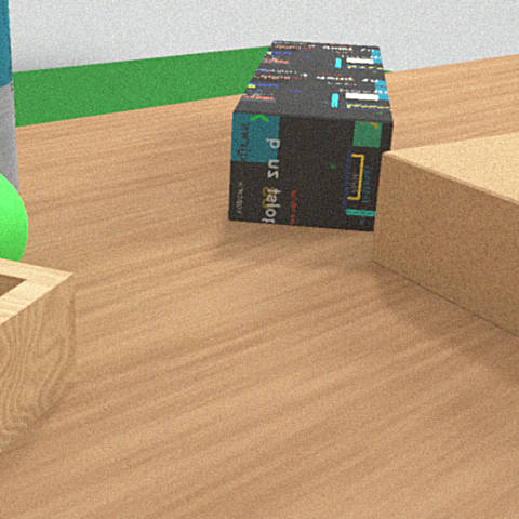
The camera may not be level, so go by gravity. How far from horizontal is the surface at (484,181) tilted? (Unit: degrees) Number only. 0
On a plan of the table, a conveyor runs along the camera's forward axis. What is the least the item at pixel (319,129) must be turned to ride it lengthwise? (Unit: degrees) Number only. 4
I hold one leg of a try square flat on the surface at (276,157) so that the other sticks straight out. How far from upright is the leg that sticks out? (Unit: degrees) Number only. 90
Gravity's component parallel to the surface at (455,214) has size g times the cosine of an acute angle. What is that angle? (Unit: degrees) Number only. 0
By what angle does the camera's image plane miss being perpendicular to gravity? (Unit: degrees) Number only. 68
